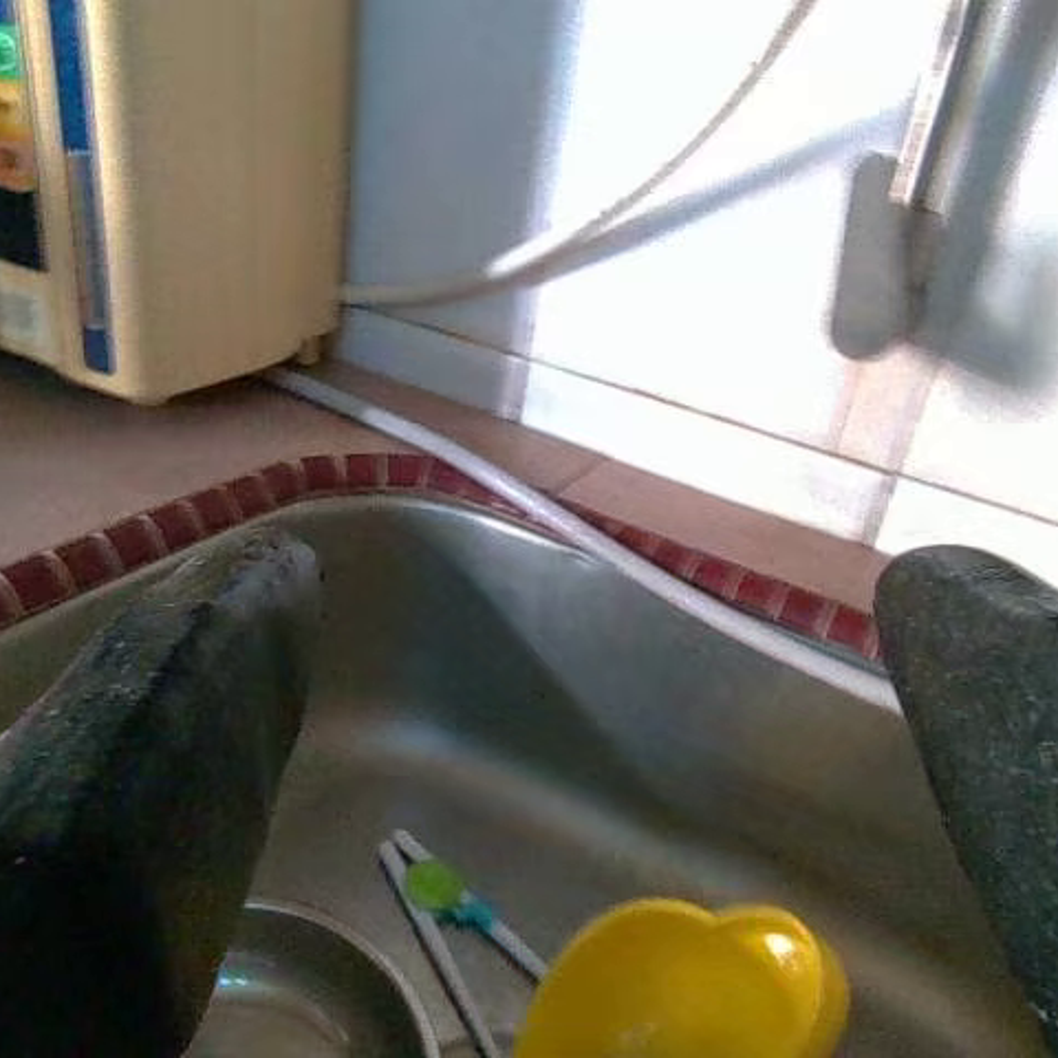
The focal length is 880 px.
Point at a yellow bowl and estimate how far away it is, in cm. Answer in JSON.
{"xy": [666, 979], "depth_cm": 28.9}
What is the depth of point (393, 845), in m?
0.393
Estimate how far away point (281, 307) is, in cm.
43.0
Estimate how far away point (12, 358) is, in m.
0.445
